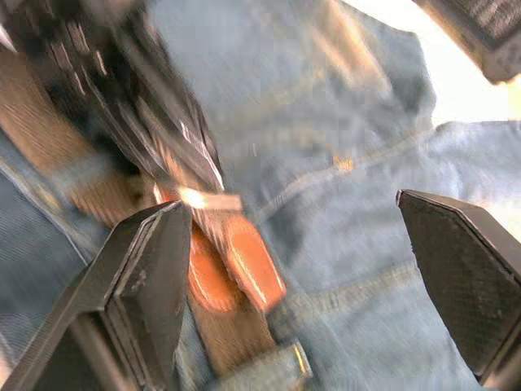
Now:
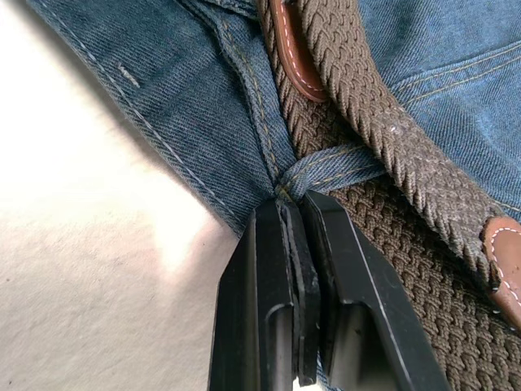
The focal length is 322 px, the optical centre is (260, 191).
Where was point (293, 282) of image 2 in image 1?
on the gripper
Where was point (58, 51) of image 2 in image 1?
out of view
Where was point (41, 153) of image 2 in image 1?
out of view
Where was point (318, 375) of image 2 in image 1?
out of view
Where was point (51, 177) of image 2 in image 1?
out of view
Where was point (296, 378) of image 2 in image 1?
out of view
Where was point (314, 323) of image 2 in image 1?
on the gripper
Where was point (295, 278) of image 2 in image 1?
on the gripper
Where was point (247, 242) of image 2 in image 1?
on the gripper
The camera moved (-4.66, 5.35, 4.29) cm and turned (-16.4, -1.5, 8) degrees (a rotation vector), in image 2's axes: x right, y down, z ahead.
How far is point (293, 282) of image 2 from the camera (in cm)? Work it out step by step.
Same point in image 1: it moves with the camera, so can't triangulate
Estimated depth ≈ 6.2 cm
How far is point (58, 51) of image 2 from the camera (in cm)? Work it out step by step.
Same point in image 1: out of view, so can't triangulate
Estimated depth ≈ 9.7 cm
